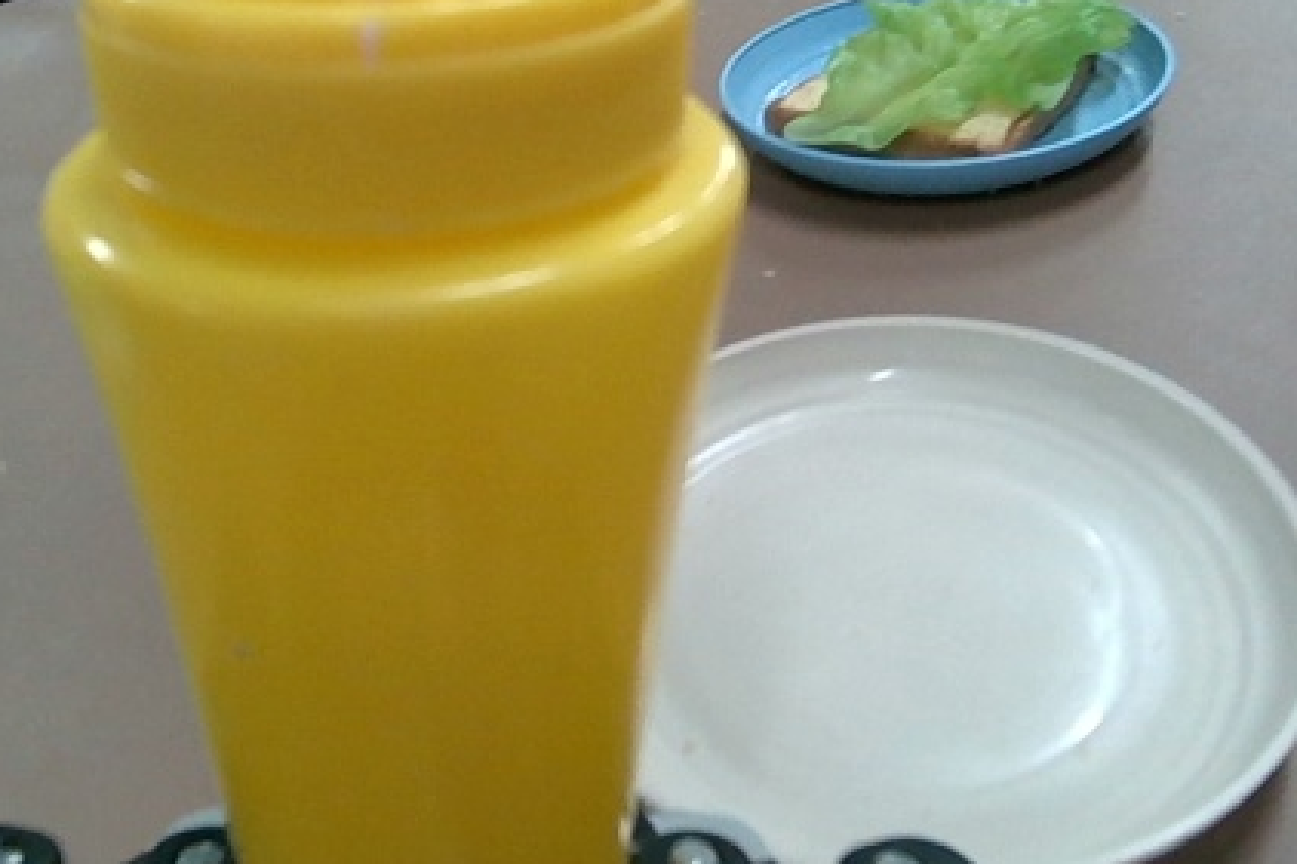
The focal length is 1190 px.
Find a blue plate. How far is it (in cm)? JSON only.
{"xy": [932, 179], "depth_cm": 47.5}
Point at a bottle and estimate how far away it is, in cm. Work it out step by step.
Pixel: (394, 518)
Edges: (66, 287), (699, 378)
Apparent size = sqrt((699 - 66)**2 + (378 - 287)**2) = 640 px
Actual size ~ 4.5 cm
Distance = focal length * actual size / apparent size = 1190 * 4.5 / 640 = 8.4 cm
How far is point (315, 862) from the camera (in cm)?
9.6
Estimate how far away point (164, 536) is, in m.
0.086
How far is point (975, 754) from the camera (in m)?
0.280
